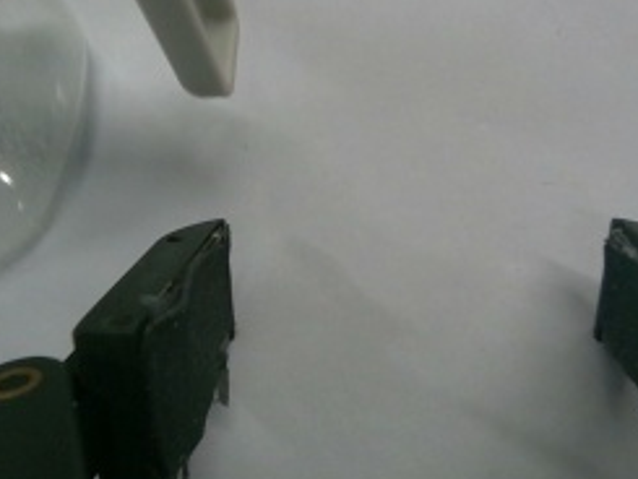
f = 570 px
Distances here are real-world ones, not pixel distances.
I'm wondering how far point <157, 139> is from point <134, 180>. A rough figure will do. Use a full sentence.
The distance of point <134, 180> from point <157, 139> is about 12 mm.
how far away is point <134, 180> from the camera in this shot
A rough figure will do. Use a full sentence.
Point <134, 180> lies at roughly 131 mm from the camera.
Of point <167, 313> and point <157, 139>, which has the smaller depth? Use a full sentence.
Weighing point <167, 313> against point <157, 139> for camera distance, the nearer is point <167, 313>.
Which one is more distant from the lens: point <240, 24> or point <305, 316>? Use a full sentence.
Between point <240, 24> and point <305, 316>, the object deeper in the scene is point <240, 24>.
